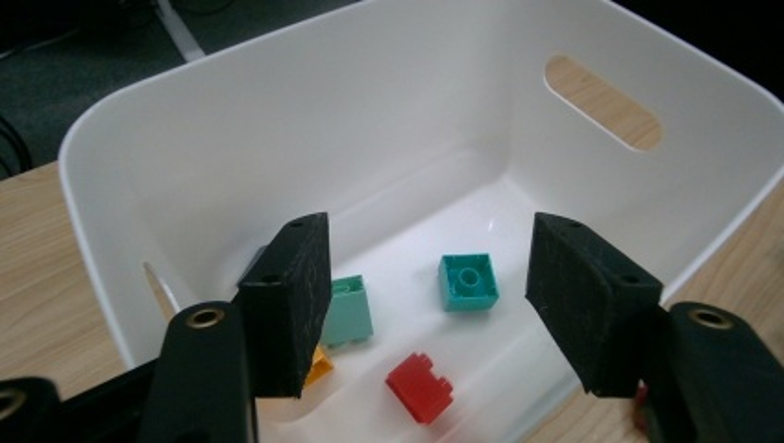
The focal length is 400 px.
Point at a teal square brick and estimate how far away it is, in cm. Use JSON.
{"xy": [466, 279], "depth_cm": 25.9}
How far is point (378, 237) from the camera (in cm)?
29.1
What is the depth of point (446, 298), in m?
0.251
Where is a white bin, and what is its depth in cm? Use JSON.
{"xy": [381, 117], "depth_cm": 26.4}
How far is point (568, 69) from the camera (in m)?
0.419
